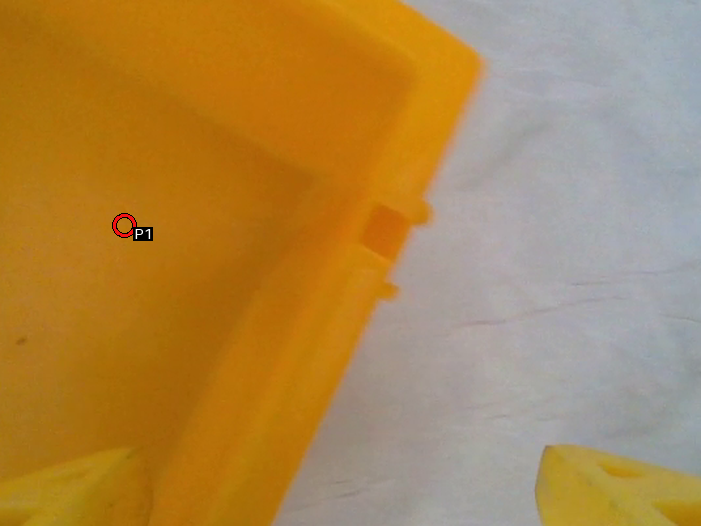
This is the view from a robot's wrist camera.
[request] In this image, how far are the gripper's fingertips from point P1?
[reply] That's about 9.2cm.
